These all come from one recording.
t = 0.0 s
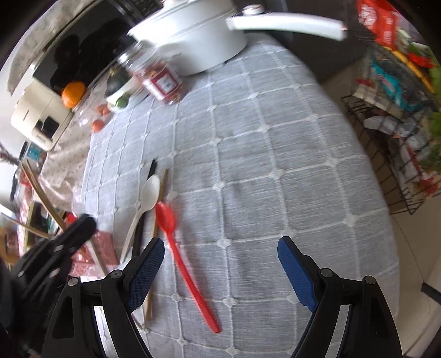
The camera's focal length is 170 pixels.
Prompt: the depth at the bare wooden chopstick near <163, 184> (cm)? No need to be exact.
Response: 24 cm

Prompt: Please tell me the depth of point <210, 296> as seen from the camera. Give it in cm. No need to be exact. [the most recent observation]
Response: 17 cm

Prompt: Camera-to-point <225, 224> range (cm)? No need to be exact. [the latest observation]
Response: 19 cm

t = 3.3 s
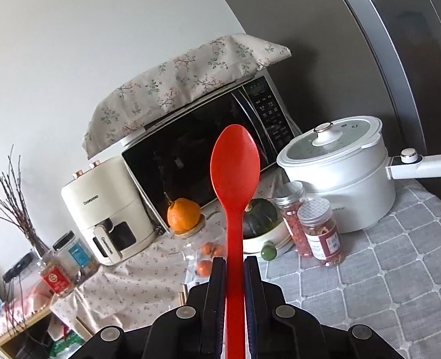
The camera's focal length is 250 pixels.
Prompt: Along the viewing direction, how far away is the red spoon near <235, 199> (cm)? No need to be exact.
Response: 13 cm

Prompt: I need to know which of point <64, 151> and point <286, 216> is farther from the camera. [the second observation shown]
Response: Point <64, 151>

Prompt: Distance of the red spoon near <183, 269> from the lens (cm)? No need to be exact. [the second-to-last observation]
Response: 19 cm

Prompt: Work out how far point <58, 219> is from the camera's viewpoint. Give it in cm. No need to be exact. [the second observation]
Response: 85 cm

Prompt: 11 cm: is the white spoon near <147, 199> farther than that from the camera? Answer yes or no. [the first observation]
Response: Yes

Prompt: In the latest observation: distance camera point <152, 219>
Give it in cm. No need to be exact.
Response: 75 cm

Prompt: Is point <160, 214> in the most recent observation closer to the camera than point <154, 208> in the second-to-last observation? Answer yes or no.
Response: No

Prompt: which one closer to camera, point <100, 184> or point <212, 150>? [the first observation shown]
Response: Point <212, 150>

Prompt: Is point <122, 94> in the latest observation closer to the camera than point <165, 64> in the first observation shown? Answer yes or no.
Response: No

